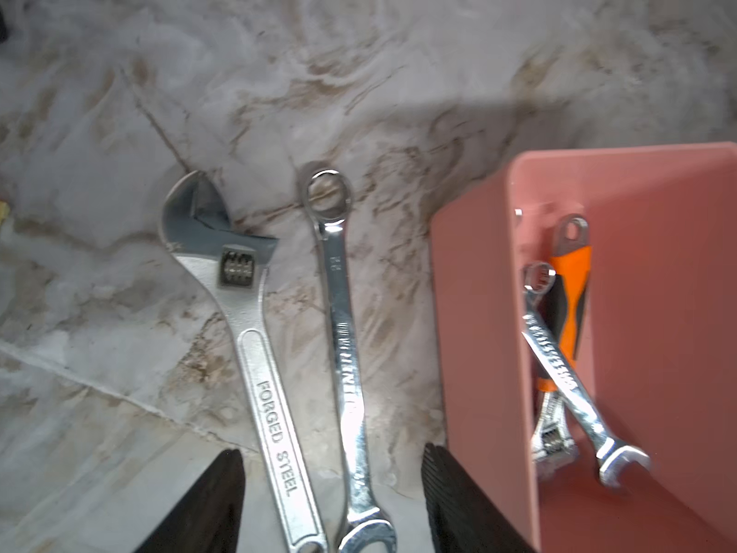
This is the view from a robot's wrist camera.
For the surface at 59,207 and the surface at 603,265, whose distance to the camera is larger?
Probably the surface at 603,265.

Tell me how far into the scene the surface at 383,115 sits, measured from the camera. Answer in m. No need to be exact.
It's about 0.21 m away.

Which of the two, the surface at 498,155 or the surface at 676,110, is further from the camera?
The surface at 676,110 lies farther out.

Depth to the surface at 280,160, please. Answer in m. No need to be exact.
0.19 m from the camera.

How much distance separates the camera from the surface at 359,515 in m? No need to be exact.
The camera is 0.21 m from the surface at 359,515.

